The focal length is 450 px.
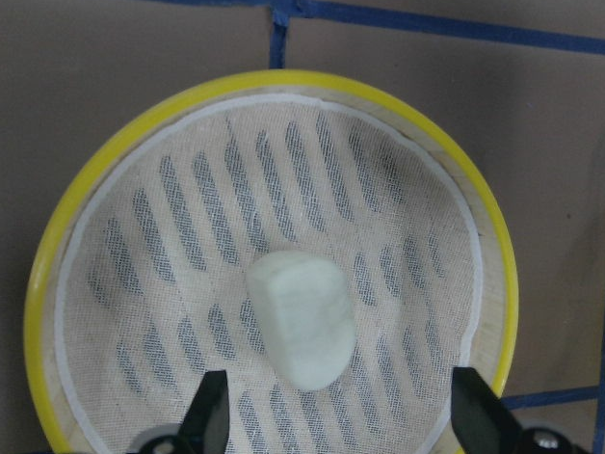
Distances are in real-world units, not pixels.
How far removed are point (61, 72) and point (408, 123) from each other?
169 millimetres

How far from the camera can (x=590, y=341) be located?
0.313 metres

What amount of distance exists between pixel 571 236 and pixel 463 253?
112 mm

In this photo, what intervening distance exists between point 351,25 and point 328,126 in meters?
0.068

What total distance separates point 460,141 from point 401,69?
0.056m

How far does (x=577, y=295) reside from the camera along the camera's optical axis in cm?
30.6

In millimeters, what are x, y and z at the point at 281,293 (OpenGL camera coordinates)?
(-11, -34, -227)

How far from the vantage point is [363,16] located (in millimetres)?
249

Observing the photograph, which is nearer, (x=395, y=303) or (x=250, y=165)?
(x=250, y=165)

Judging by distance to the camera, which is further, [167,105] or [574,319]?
[574,319]

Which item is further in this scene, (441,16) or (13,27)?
(441,16)

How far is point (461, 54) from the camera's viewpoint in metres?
0.266

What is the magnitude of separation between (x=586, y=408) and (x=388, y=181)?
23.7cm

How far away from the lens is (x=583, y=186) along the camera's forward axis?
0.298m

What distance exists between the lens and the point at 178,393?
0.721 ft

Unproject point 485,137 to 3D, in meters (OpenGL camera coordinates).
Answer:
(0.113, 0.055, -0.276)

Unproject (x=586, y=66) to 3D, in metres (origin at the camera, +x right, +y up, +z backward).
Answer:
(0.183, 0.103, -0.288)

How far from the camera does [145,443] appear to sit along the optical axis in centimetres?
10.6

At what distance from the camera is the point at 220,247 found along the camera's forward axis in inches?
8.61

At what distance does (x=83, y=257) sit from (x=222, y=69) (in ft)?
0.381

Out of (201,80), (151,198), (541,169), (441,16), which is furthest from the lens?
(541,169)

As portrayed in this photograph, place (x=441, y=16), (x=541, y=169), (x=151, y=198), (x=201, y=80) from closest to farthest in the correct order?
1. (x=151, y=198)
2. (x=201, y=80)
3. (x=441, y=16)
4. (x=541, y=169)

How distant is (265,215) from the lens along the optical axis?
223 mm
